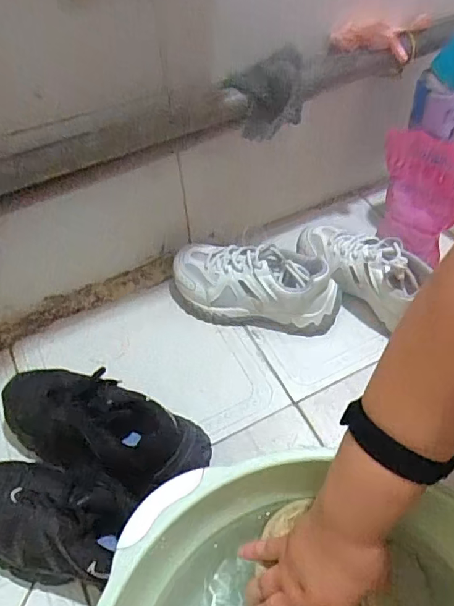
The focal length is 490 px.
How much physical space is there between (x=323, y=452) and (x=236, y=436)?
193 millimetres

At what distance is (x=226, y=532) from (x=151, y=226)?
1.402 feet

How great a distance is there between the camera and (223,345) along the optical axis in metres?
0.685

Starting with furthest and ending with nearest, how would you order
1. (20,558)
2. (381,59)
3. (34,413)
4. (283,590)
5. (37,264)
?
(37,264)
(381,59)
(34,413)
(20,558)
(283,590)

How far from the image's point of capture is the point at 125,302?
29.45 inches

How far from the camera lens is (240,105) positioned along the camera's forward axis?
0.574 metres

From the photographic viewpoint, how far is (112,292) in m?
0.752

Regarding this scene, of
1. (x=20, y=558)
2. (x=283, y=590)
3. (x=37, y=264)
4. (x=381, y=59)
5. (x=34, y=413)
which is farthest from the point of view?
(x=37, y=264)

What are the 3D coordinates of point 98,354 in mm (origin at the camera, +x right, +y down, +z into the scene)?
(-174, 72, 682)

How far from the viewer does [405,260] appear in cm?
64.0

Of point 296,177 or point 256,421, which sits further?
point 296,177

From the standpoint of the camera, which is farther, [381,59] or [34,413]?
[381,59]

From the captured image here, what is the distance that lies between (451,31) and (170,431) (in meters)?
0.636

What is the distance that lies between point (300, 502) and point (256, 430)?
0.157 meters

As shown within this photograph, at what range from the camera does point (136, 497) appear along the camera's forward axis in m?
0.489

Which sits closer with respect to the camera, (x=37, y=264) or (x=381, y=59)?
(x=381, y=59)

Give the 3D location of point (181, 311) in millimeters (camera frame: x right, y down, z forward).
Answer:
(-65, 15, 721)

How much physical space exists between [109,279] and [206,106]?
1.003 feet

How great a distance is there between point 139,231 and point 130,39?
234 millimetres

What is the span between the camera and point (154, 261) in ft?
2.521

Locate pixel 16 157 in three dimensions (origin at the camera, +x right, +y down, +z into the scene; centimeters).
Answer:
(-20.7, -14.2, 51.7)

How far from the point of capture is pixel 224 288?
0.674 m

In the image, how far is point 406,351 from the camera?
0.288 metres
